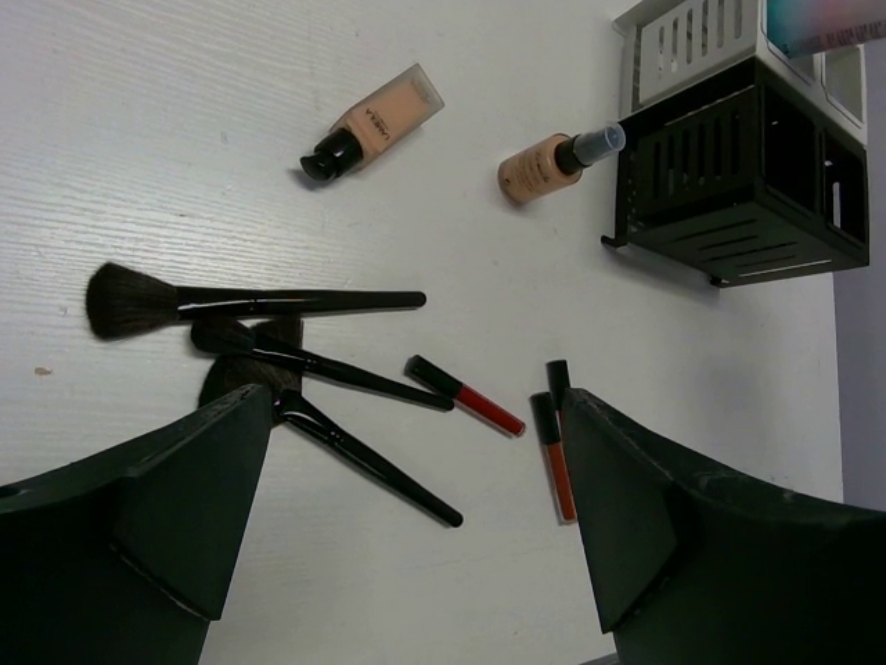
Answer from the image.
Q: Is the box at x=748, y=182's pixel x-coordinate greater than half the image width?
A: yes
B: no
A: A
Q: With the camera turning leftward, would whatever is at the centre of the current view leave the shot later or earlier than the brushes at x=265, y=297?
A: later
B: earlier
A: B
